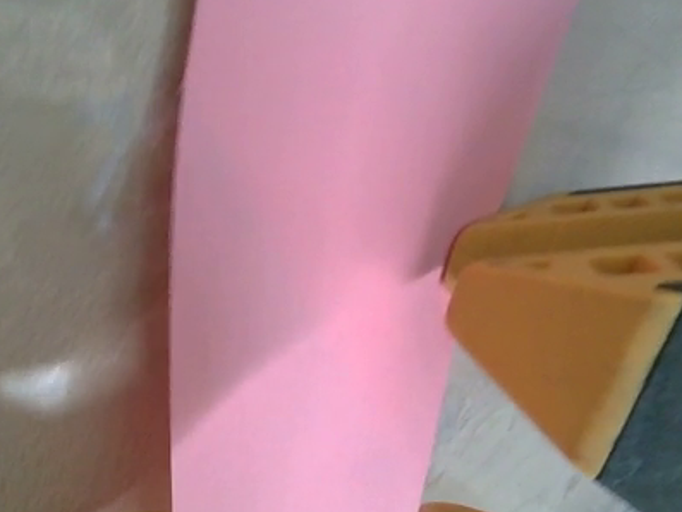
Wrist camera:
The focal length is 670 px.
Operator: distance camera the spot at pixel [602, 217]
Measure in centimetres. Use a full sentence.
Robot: Relative to the camera, the spot at pixel [602, 217] sits at a depth of 14.7 cm.
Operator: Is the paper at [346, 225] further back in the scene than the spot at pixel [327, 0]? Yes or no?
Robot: Yes
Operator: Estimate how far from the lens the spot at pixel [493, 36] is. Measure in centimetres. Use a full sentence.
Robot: Looking through the camera, the spot at pixel [493, 36] is about 13.3 cm away.
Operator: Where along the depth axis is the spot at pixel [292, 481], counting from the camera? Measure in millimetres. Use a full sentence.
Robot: Along the camera's viewing axis, the spot at pixel [292, 481] is 134 mm out.
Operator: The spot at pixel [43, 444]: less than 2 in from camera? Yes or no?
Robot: No
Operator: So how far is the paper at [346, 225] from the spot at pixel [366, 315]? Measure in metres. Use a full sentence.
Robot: The distance from the paper at [346, 225] to the spot at pixel [366, 315] is 0.023 m.
